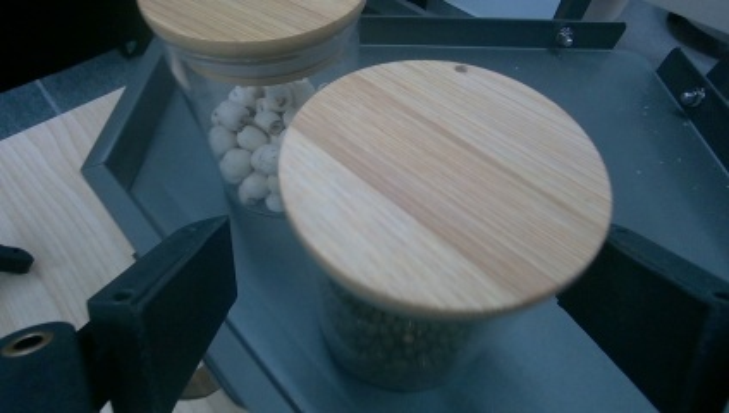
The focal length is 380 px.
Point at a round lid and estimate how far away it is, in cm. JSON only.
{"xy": [226, 30], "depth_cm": 9.4}
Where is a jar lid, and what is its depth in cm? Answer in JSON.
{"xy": [446, 193], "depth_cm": 7.0}
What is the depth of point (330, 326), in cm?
11.4
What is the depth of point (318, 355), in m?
0.133
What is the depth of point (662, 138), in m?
0.193
